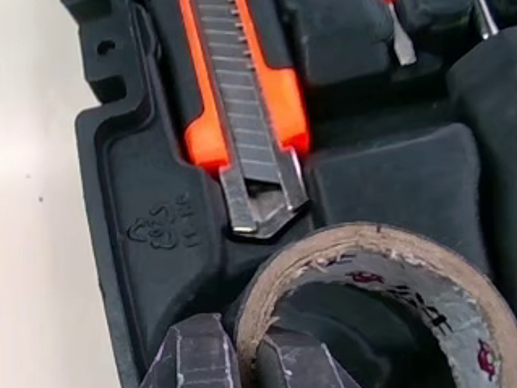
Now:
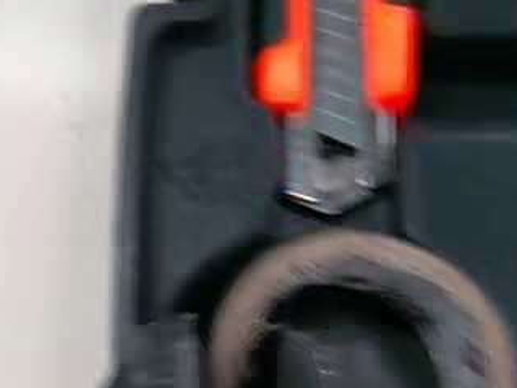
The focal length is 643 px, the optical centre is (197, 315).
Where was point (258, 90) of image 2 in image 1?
[190, 155]
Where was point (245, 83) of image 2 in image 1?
[179, 153]
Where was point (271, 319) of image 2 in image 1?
moved
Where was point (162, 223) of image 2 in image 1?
[136, 274]
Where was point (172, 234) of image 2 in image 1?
[146, 281]
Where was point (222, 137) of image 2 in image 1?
[168, 197]
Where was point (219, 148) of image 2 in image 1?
[168, 206]
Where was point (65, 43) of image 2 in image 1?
[22, 156]
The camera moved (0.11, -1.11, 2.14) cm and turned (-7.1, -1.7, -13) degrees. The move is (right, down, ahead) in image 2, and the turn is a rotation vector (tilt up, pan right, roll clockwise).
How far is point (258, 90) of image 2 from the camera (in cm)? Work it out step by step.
Match in image 1: (190, 155)
Lens distortion: small
Corrected for the turn = (190, 155) rotated by (7.1, 1.7, 13) degrees = (256, 73)
Parallax in y = 73 - 90 = -17 px
Pixels from centre = 73 - 315 = -242 px
Depth = (focal length × move down - pixels from centre × move ahead) / parallax = (643 × (-1.11) - (-242) × 2.14) / (-17) = (-713.73 - (-517.88)) / (-17) = -195.85 / (-17) = 11.5 cm
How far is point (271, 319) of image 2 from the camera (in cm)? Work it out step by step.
Match in image 1: it moved, so can't triangulate
Depth ≈ 9.9 cm
